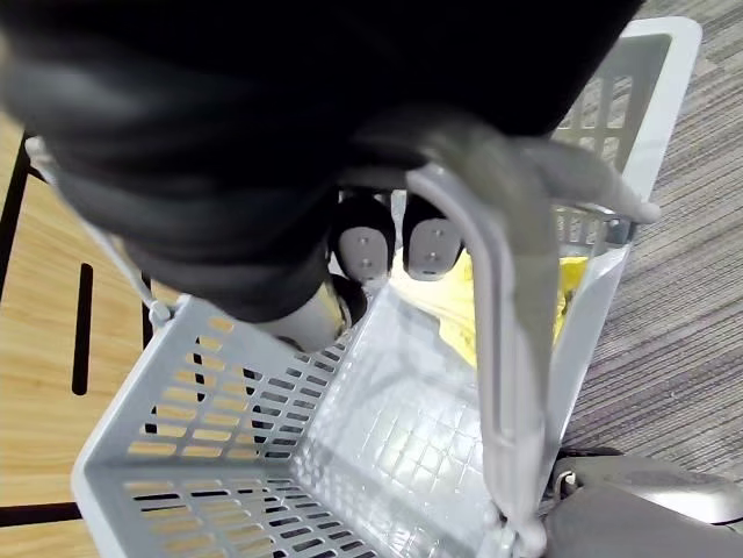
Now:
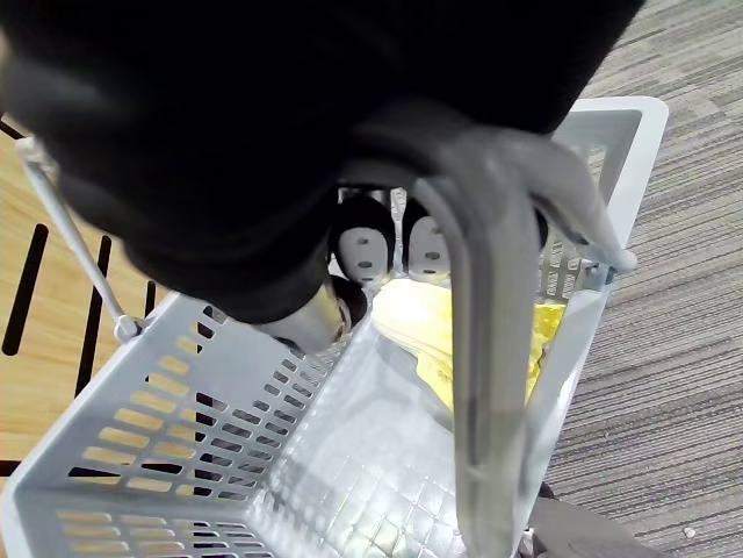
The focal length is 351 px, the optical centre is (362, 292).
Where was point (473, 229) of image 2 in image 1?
moved
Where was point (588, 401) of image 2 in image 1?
[646, 364]
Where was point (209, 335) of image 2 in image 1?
hidden
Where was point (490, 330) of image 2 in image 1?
moved
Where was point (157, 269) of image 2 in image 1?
on the gripper
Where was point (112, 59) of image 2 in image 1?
on the gripper
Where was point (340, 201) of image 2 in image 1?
on the gripper
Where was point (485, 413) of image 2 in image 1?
moved
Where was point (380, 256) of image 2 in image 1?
on the gripper
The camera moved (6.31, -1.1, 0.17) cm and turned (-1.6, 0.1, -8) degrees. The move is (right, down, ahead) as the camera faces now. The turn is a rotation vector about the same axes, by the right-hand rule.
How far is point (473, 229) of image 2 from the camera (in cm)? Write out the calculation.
Same point in image 1: it moved, so can't triangulate
Depth by eye ~ 5.7 cm
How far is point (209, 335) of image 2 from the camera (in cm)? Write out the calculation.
Same point in image 1: hidden, so can't triangulate
Depth by eye ~ 26.3 cm
